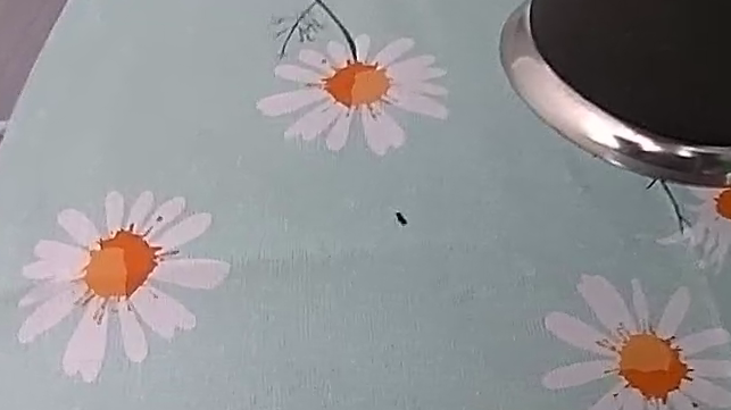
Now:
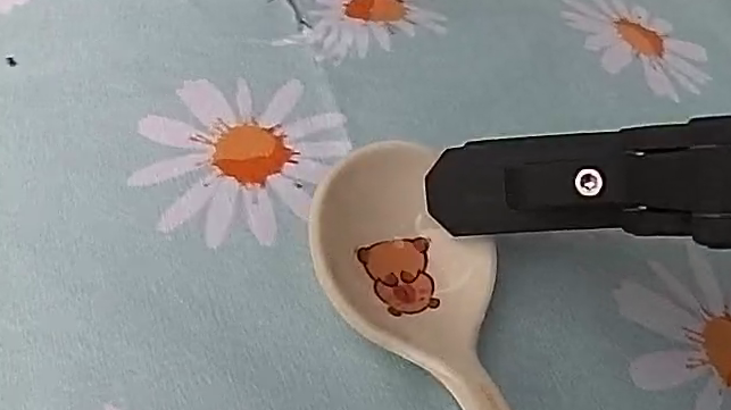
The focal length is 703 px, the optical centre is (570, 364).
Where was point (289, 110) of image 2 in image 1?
[681, 321]
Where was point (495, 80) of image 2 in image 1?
out of view
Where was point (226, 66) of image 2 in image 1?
[620, 263]
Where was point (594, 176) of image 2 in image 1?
moved
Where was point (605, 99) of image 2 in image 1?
out of view
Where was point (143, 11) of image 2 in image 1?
[530, 183]
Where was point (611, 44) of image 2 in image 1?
out of view
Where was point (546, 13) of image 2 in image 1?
out of view
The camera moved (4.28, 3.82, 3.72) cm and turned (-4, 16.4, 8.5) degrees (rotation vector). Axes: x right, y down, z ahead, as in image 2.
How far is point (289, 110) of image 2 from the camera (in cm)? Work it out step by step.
Match in image 1: (681, 321)
Lens distortion: too large to triangulate
Depth ≈ 16.0 cm
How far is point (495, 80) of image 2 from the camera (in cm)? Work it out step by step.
Match in image 1: out of view, so can't triangulate
Depth ≈ 19.7 cm
